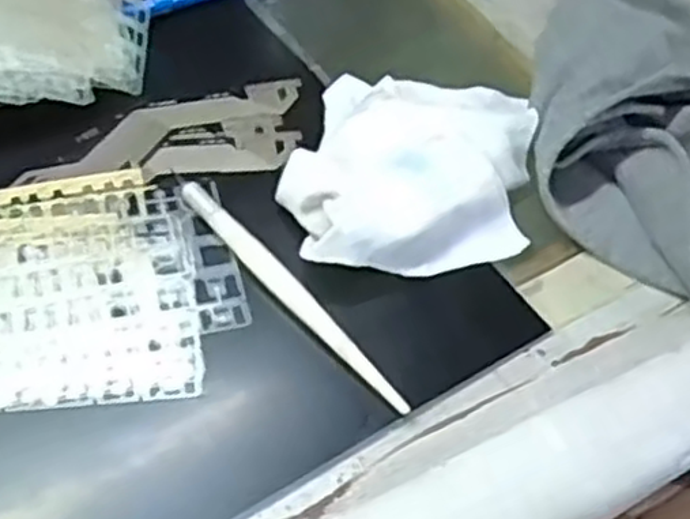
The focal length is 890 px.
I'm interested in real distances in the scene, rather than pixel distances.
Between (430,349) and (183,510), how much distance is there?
4.38 inches

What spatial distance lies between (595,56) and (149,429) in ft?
0.86

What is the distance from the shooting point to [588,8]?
42.4 centimetres

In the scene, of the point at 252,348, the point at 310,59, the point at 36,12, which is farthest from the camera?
the point at 310,59

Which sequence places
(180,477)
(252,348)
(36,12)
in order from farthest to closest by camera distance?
1. (36,12)
2. (252,348)
3. (180,477)

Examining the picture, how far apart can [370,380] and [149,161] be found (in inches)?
5.61

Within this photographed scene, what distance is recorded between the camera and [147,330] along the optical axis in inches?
13.20

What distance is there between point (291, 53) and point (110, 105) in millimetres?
93

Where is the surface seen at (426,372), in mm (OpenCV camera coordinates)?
(31, 43, 336)

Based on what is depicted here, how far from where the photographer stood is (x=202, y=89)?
41.6 cm

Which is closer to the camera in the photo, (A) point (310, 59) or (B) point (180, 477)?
(B) point (180, 477)

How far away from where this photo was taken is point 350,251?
0.34 metres

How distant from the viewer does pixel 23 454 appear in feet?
1.00

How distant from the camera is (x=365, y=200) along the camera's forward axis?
1.168 ft

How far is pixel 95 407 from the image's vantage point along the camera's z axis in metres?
0.32

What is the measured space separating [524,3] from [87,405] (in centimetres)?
30.9

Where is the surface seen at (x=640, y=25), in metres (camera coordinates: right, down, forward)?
(0.134, -0.106, 0.418)

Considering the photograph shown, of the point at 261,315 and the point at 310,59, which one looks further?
the point at 310,59

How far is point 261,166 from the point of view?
38.9cm

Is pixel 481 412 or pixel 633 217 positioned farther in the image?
pixel 633 217

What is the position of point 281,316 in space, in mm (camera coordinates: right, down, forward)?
(-25, 22, 343)

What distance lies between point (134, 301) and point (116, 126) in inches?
3.83

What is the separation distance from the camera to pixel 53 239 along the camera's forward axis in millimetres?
356
